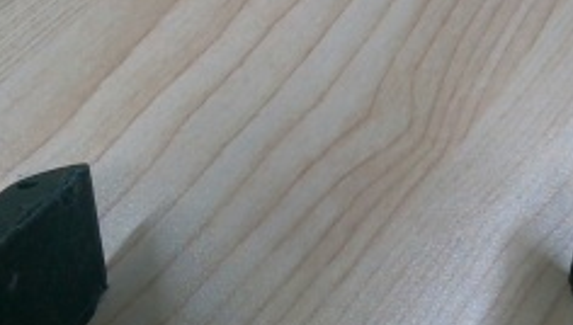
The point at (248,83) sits 0.118 m from the camera.
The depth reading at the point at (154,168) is 0.109 m.
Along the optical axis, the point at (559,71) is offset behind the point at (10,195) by 0.040 m.
